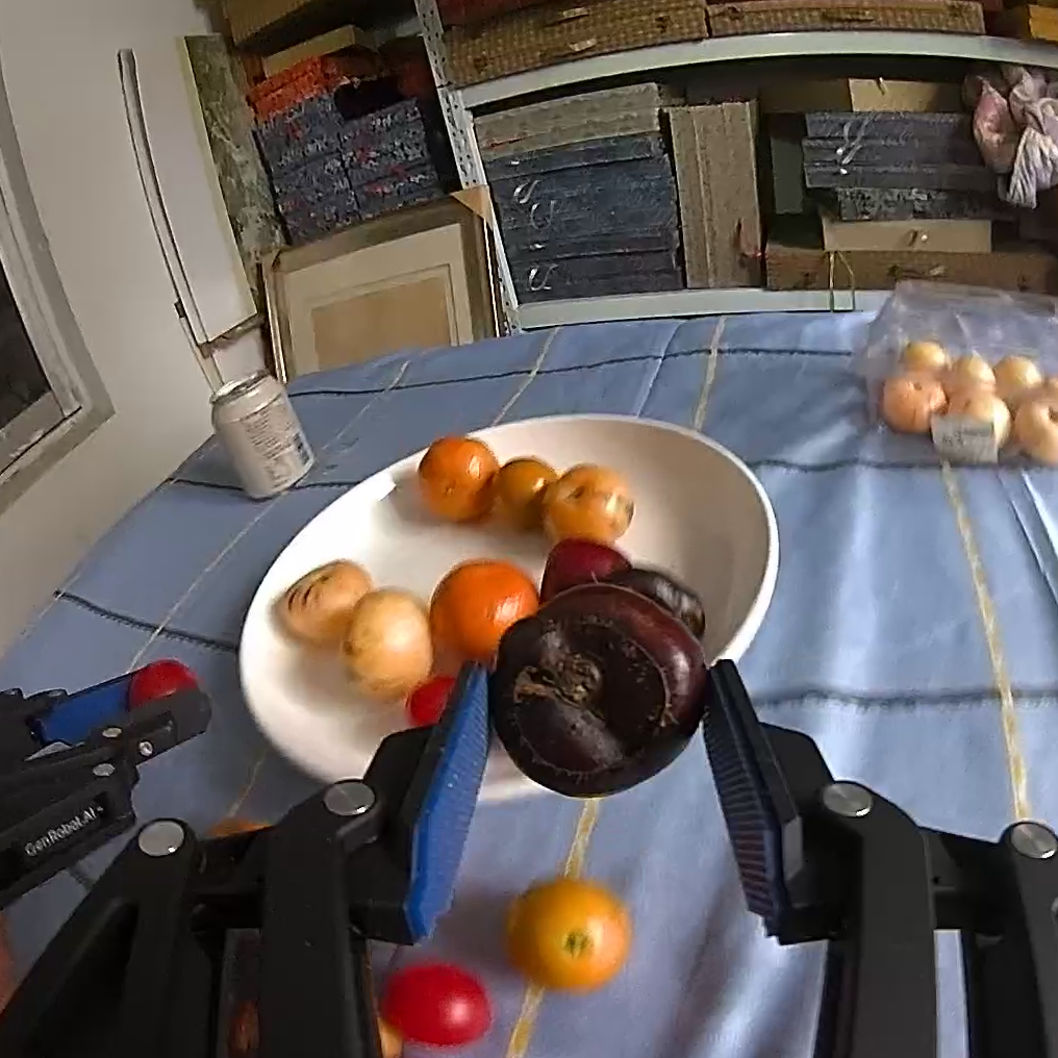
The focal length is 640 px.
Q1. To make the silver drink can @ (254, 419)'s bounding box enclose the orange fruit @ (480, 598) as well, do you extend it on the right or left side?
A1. Right

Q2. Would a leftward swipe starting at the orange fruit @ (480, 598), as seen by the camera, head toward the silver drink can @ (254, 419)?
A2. Yes

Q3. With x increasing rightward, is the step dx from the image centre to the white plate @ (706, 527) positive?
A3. Yes

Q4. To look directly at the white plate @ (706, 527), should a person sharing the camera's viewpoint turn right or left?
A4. Right

